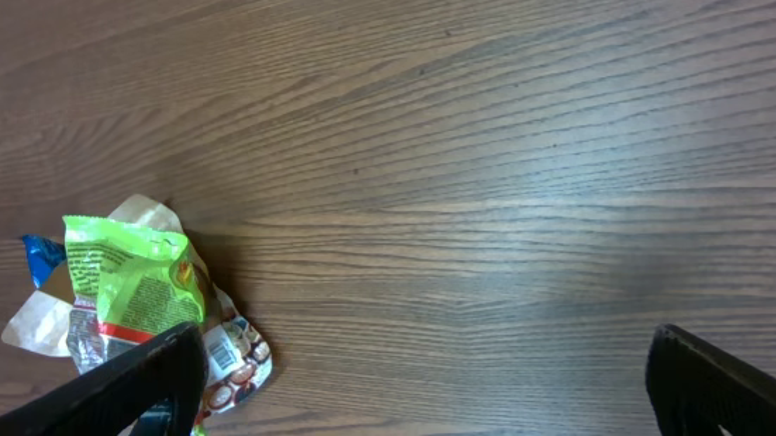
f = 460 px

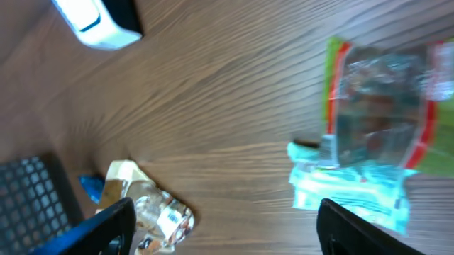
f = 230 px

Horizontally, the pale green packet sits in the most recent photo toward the right.
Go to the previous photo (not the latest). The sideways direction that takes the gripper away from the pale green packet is right.
